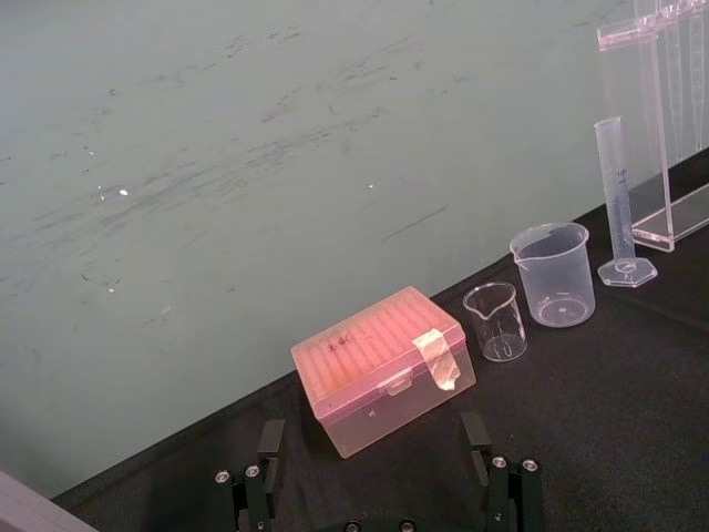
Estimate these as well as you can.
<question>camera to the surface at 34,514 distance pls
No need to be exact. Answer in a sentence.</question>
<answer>I'd estimate 29 centimetres.</answer>
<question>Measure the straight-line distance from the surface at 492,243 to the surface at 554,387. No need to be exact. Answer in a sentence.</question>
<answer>My estimate is 49 centimetres.</answer>
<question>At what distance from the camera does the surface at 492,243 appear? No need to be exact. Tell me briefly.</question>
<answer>Looks like 76 centimetres.</answer>
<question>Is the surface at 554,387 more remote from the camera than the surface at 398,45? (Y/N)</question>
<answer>N</answer>
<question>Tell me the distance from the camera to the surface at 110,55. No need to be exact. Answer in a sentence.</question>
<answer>It's 53 centimetres away.</answer>
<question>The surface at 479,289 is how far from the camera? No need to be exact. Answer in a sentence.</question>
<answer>It's 33 centimetres away.</answer>
